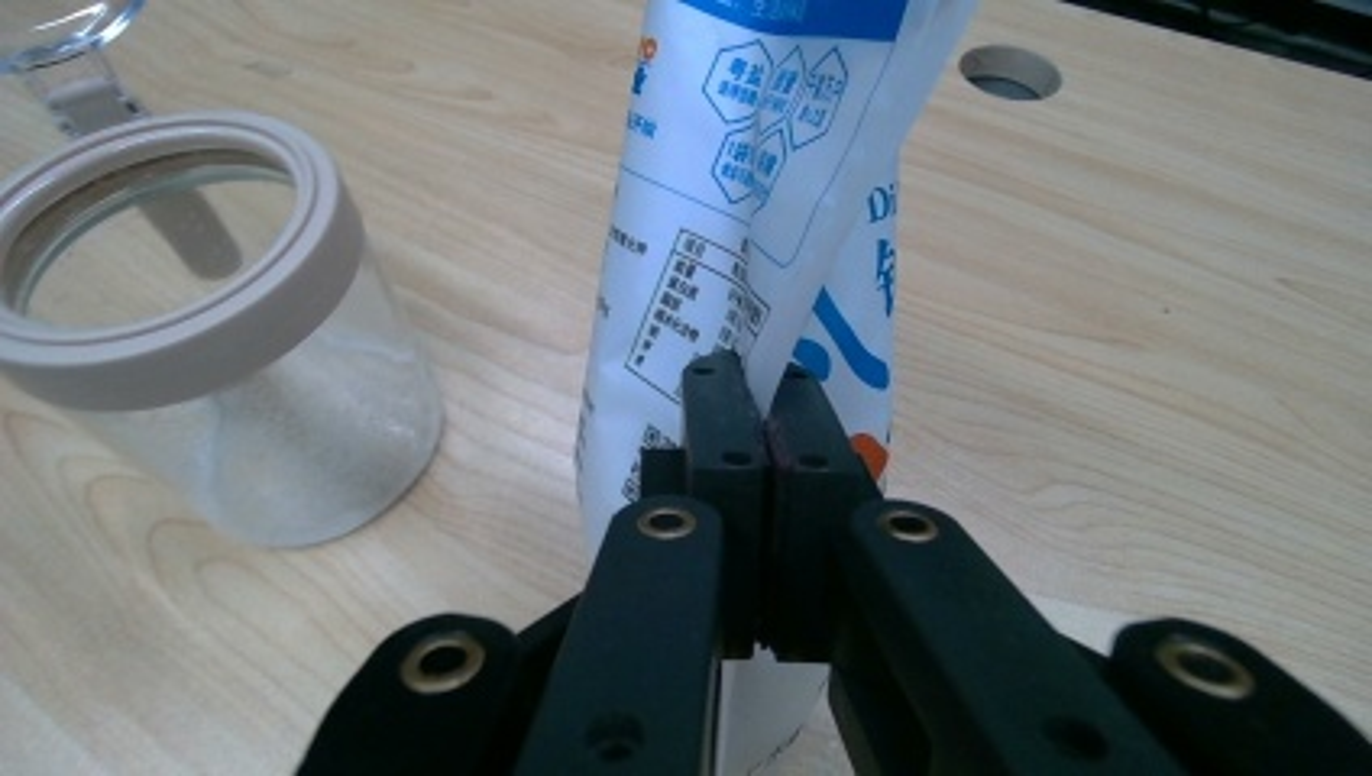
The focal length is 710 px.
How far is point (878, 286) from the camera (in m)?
0.113
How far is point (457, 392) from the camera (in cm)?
23.7
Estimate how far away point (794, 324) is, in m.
0.097
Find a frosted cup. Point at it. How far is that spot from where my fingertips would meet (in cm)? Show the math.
Where the fingertips would meet: pixel (740, 428), depth ≈ 11.2 cm
Frosted cup: pixel (244, 376), depth ≈ 14.6 cm
Ahead = object depth - fingertip depth = 14.6 - 11.2 = 3.4 cm
Right of the fingertips ≈ -10.1 cm
Down from the fingertips ≈ -0.9 cm
Distance = sqrt(ahead^2 + right^2 + down^2) = sqrt(3.4^2 + (-10.1)^2 + (-0.9)^2) = 10.7 cm
